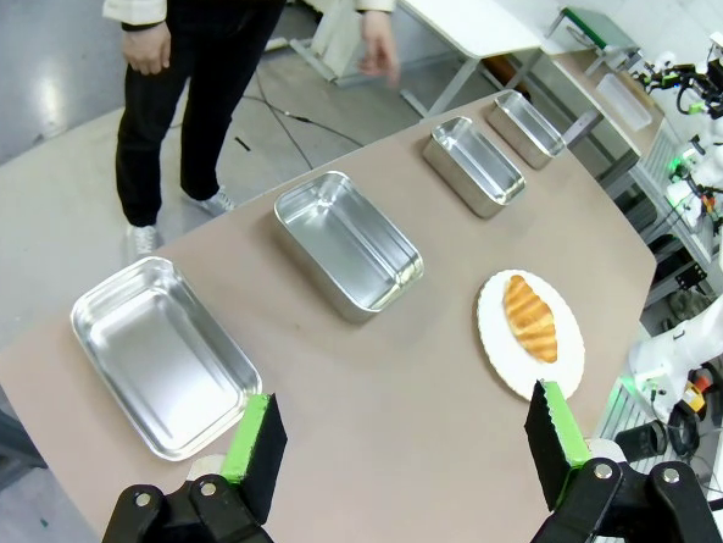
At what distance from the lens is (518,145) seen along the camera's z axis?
0.88 meters

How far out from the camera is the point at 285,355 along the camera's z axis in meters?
0.49

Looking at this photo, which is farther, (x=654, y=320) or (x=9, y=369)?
(x=654, y=320)

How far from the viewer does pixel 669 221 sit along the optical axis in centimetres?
150.7

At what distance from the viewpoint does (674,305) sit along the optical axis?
7.946 feet

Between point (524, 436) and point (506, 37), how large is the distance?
55.97 inches

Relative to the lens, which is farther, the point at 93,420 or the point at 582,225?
the point at 582,225

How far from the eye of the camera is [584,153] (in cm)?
283.8

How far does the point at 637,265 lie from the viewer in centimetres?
97.9

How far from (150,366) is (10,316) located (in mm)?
1010

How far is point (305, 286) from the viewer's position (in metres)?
0.55

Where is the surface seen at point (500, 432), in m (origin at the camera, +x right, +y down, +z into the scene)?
(0.194, 0.225, 0.569)

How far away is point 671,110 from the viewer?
2.15m

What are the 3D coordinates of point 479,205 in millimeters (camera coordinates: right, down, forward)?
(201, -113, 729)

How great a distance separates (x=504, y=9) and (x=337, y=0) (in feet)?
2.61

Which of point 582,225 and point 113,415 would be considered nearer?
point 113,415

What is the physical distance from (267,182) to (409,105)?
1.05 meters

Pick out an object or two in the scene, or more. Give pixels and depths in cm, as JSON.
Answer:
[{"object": "round white plate", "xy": [489, 337], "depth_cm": 62.1}, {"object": "bread", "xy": [529, 317], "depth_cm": 63.7}]
